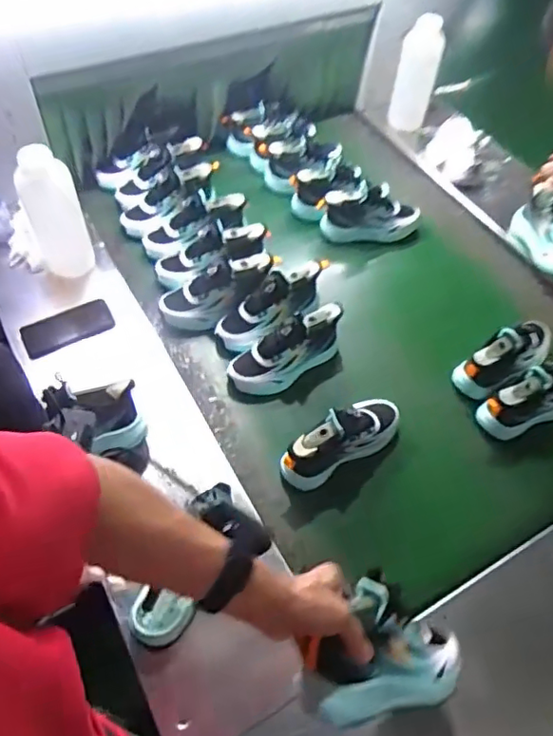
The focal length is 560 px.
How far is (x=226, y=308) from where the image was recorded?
3.451 feet

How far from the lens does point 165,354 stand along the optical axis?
39.54 inches

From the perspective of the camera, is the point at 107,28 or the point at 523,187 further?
the point at 523,187

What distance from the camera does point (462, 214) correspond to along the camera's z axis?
1.299 meters

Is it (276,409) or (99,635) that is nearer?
(276,409)

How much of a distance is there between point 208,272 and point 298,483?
0.417 meters

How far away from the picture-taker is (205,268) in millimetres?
1043

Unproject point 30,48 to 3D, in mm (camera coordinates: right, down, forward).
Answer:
(-444, -578, 1017)

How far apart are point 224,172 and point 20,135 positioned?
0.464 metres

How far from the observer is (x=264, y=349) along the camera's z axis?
3.269ft

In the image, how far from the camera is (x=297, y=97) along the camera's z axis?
1430 millimetres

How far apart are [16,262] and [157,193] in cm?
32.5

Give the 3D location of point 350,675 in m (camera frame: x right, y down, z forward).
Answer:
(0.072, 0.303, 0.555)

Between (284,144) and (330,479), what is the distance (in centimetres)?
78.0

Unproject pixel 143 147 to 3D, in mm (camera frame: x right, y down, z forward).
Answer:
(-306, -505, 1287)

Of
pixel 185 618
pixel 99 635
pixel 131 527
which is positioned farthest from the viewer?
pixel 99 635

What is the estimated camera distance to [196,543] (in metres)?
0.477

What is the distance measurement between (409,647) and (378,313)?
646mm

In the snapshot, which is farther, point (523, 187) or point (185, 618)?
point (523, 187)

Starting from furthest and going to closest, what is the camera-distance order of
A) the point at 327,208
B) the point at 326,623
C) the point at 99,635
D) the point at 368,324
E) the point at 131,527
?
the point at 99,635 > the point at 327,208 > the point at 368,324 > the point at 326,623 > the point at 131,527

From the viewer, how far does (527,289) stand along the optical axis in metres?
1.176

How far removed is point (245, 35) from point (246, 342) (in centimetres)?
67.8

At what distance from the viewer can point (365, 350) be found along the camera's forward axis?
1067 mm
